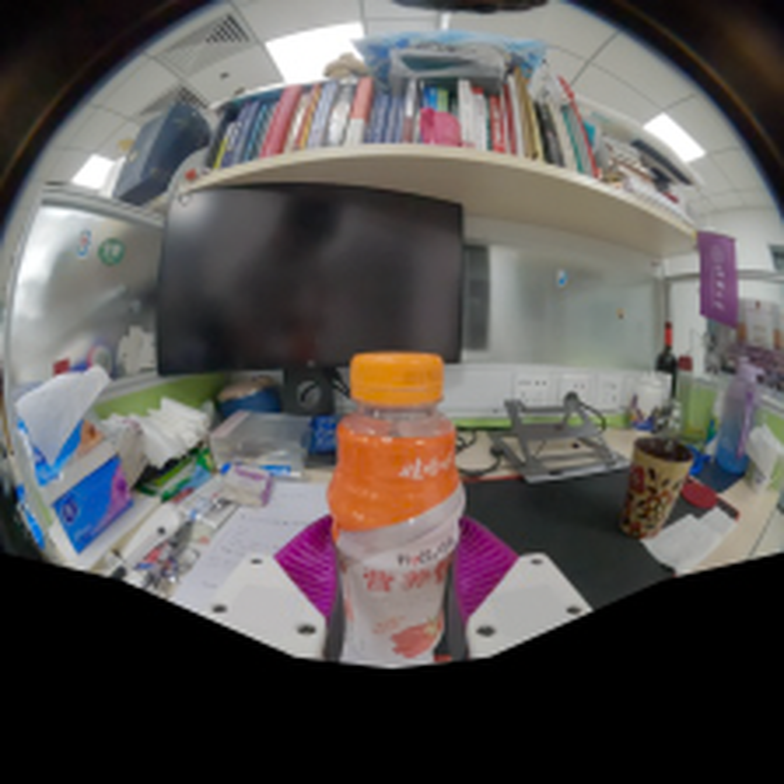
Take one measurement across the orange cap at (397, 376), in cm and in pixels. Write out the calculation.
Real size ≈ 1.6 cm
Edges: (397, 355), (397, 407)
Apparent size = 407 - 355 = 52 px
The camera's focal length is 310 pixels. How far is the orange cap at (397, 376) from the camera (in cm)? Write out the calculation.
Depth = focal length × real size / apparent size = 310 × 1.6 / 52 = 9.5 cm
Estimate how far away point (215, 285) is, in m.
0.41
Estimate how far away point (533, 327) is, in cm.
62.4
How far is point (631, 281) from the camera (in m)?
0.59
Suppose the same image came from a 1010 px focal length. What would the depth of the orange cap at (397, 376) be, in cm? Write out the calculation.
Depth = focal length × real size / apparent size = 1010 × 1.6 / 52 = 31.1 cm
